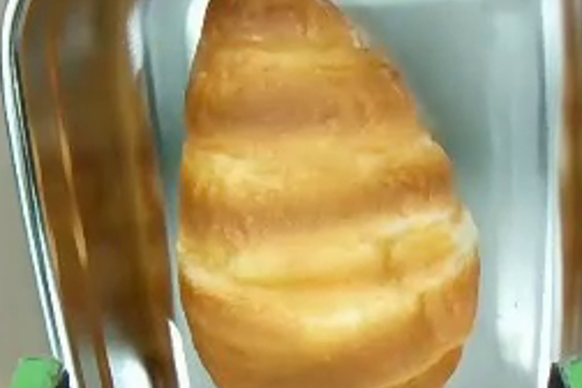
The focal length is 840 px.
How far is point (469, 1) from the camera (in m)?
0.194
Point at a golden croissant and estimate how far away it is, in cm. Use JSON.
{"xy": [322, 243], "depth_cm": 16.7}
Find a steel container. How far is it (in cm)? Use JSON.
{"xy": [40, 35], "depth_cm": 15.5}
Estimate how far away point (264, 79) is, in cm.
16.8
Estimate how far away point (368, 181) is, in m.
0.167
